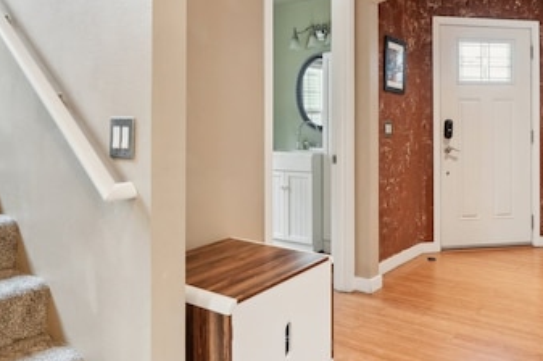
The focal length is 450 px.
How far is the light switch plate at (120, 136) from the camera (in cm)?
137.9
